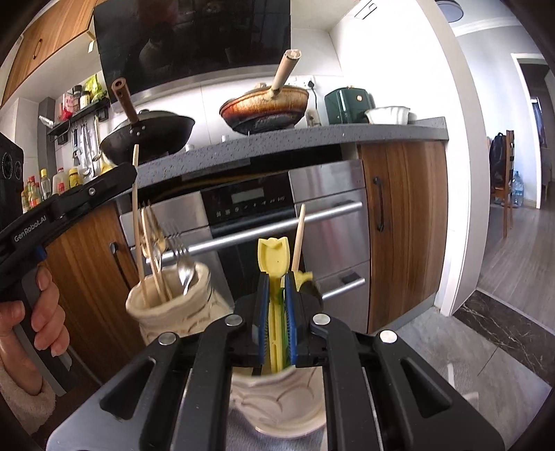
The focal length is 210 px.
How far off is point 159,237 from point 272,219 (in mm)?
294

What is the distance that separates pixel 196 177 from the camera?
1.669 feet

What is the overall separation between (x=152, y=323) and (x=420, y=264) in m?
0.819

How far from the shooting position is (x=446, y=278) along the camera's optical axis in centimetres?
68.3

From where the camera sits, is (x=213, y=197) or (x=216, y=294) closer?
(x=216, y=294)

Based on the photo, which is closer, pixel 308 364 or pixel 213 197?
pixel 308 364

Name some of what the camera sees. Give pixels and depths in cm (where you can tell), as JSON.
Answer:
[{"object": "yellow plastic utensil", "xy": [273, 255], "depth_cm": 13.5}, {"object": "wooden stick", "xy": [299, 236]}, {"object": "black wok", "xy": [149, 135], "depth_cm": 49.9}, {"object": "long bar handle", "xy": [277, 229], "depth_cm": 43.0}, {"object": "brown pan", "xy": [263, 107], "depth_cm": 56.4}]

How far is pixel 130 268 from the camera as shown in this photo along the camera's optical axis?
1.336 ft

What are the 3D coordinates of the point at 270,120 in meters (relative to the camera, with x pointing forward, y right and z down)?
(0.611, -0.013, -0.337)

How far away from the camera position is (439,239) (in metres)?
0.656

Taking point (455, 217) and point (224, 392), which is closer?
point (224, 392)

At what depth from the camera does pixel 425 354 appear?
0.558 metres

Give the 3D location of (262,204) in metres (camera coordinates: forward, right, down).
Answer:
(0.458, -0.026, -0.049)

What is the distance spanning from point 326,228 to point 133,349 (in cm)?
65.1

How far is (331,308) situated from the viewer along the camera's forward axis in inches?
22.53

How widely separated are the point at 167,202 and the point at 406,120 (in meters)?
0.844

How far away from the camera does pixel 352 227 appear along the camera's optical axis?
0.524 metres

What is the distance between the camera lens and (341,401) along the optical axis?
4.1 centimetres
